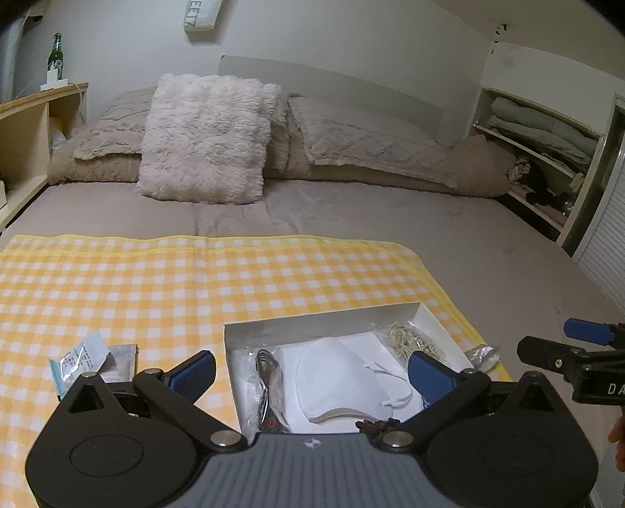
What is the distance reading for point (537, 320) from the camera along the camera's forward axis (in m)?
0.563

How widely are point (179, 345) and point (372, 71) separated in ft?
4.378

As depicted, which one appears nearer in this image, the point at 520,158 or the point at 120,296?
the point at 120,296

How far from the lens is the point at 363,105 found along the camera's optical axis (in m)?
1.153

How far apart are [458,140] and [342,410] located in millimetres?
1646

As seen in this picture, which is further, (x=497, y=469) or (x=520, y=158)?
(x=520, y=158)

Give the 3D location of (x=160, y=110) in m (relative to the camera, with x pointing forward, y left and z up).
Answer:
(0.599, 0.400, 0.456)

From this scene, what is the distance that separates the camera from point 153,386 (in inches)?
3.09

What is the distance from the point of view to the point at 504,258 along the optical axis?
790mm

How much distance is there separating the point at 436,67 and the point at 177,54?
1.211 meters

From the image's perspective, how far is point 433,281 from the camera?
0.607 m

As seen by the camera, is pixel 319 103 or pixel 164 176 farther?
pixel 319 103

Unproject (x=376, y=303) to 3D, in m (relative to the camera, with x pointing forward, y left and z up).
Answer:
(0.515, -0.116, -0.037)

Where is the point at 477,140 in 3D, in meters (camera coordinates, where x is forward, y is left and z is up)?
(1.256, -0.900, 0.773)

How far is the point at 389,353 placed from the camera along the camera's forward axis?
0.422 metres

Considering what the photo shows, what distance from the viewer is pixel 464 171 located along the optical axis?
1.134 m

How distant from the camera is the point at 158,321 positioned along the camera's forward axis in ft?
1.270

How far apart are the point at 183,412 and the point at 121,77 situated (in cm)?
129.5

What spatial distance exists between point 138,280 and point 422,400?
48.6 centimetres

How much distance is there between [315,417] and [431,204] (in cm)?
92.5

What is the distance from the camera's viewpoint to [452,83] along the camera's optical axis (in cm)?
115.5

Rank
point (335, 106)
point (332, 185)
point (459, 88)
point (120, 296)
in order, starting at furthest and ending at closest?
1. point (459, 88)
2. point (335, 106)
3. point (332, 185)
4. point (120, 296)

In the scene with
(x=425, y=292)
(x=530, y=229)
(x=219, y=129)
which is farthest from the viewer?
(x=530, y=229)
